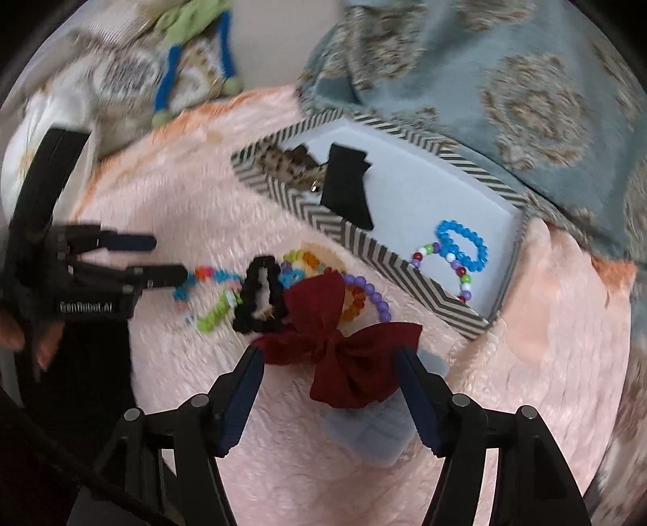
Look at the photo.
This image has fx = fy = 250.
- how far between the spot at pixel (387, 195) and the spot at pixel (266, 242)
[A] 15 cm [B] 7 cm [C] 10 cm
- [A]
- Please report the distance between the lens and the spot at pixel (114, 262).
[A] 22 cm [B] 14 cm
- [A]
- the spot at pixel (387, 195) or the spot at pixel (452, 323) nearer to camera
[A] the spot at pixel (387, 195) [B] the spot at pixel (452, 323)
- [B]
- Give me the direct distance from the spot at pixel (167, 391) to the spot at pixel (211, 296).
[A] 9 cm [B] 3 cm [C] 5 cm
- [A]
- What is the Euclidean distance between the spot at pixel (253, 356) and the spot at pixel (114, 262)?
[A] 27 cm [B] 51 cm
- [A]
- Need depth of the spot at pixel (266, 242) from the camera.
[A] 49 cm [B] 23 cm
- [B]
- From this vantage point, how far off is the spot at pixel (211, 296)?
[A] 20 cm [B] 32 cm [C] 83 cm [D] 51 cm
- [A]
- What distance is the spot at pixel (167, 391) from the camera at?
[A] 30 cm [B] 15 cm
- [B]
